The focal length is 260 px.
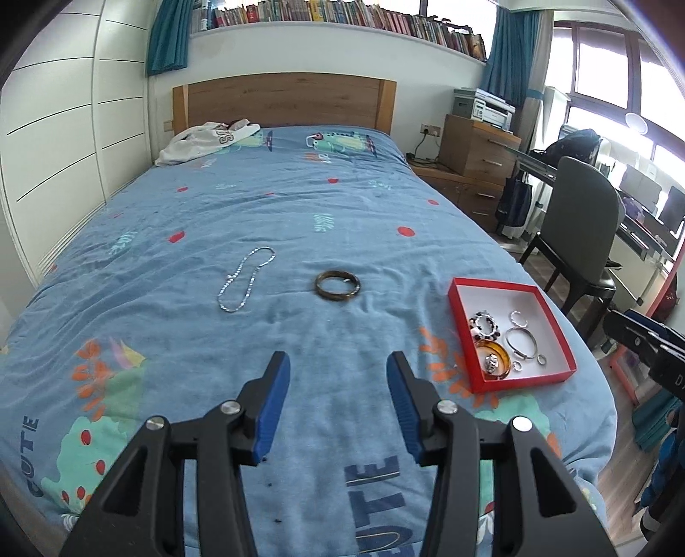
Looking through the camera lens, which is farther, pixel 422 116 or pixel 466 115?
pixel 422 116

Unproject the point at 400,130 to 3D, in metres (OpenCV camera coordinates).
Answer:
(0.459, -1.180, 1.666)

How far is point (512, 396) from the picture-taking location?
11.47 inches

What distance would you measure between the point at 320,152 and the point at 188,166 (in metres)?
0.661

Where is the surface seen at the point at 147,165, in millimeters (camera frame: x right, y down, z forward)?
(-1464, -941, 1454)

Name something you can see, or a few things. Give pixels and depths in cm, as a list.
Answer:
- blue quilt [299, 214]: 64.0 cm
- red cardboard tray [466, 334]: 35.4 cm

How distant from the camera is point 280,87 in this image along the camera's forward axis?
1336 millimetres

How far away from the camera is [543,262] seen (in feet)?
5.414

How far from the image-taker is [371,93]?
143.5 cm

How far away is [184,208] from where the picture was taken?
0.630 m

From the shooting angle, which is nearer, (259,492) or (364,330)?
(259,492)

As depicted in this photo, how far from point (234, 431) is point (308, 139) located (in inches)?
57.91

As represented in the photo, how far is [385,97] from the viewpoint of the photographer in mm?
1447

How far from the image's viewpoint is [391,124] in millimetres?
1627

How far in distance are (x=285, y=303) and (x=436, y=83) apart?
2.032 metres

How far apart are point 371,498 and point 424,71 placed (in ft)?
7.276

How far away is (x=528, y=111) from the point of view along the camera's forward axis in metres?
1.269

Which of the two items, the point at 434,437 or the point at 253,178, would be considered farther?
the point at 253,178
